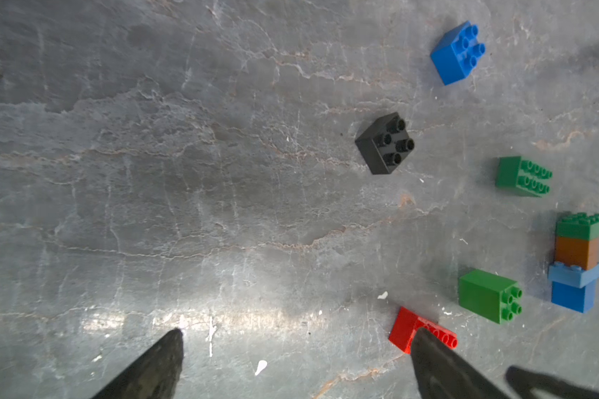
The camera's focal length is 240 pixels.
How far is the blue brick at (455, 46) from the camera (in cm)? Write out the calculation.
Actual size ≈ 3.9 cm
Edge pixels: (448, 32), (470, 72)
Size in pixels = sqrt((470 - 448)^2 + (72 - 32)^2) = 46 px
Distance = focal length * actual size / size in pixels = 240 * 3.9 / 46 = 20.3 cm
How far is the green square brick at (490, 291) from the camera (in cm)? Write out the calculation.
Actual size ≈ 4.3 cm
Edge pixels: (483, 317), (496, 275)
Size in pixels = sqrt((496 - 483)^2 + (317 - 275)^2) = 44 px
Distance = focal length * actual size / size in pixels = 240 * 4.3 / 44 = 23.5 cm
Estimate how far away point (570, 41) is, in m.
0.308
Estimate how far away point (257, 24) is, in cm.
14.9
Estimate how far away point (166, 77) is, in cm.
13.2
